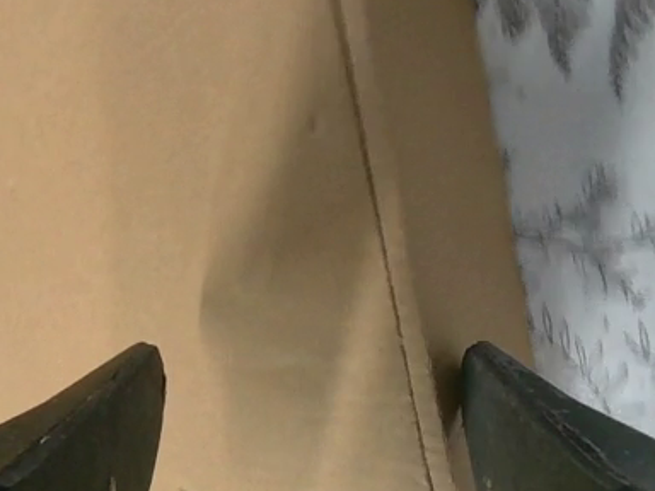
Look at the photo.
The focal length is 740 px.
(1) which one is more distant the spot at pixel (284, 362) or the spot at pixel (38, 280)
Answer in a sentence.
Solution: Ranking the spot at pixel (284, 362) and the spot at pixel (38, 280) by depth, the farther comes out as the spot at pixel (38, 280).
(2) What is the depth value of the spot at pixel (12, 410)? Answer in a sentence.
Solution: The range from the camera to the spot at pixel (12, 410) is 0.207 m.
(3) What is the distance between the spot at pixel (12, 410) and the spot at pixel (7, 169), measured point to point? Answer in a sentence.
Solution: A straight line from the spot at pixel (12, 410) to the spot at pixel (7, 169) would be 0.071 m long.
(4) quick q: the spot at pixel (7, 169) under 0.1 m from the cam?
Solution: nope
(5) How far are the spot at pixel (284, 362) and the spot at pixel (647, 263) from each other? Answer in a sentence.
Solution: In the real scene, the spot at pixel (284, 362) and the spot at pixel (647, 263) are separated by 0.089 m, point to point.
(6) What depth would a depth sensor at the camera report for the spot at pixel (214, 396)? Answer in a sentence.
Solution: The spot at pixel (214, 396) has a depth from the camera of 0.165 m.
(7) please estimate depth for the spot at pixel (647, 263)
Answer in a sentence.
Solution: In camera coordinates, the spot at pixel (647, 263) has a depth of 0.174 m.
